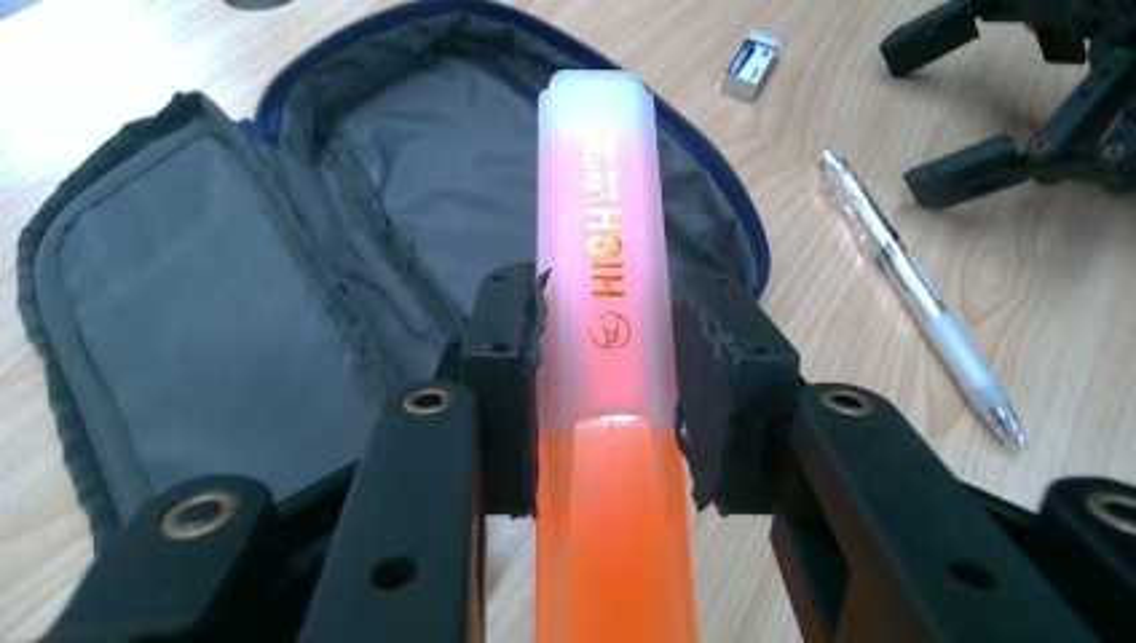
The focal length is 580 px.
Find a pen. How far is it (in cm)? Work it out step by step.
Position in the image: (842, 188)
Endpoints: (821, 156), (1023, 446)
Size in the image = √((1023 − 821)² + (446 − 156)²) = 353 px
Actual size ≈ 14.4 cm
Depth = focal length × actual size ÷ size in the image = 580 × 14.4 ÷ 353 = 23.7 cm
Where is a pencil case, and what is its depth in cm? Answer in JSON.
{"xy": [258, 253], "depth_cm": 20.1}
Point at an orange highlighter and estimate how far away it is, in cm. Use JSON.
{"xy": [612, 529], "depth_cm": 8.9}
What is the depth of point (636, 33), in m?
0.323
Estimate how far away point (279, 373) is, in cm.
18.5
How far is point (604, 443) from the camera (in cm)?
9.3
